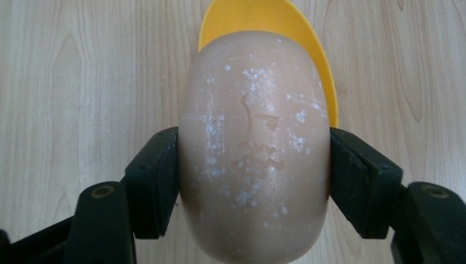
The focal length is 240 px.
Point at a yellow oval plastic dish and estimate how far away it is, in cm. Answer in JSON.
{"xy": [261, 13], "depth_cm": 15.4}
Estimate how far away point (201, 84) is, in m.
0.083
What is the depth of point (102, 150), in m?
0.185
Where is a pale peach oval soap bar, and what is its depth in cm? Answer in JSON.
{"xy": [254, 134], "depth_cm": 7.5}
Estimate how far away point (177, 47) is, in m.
0.197
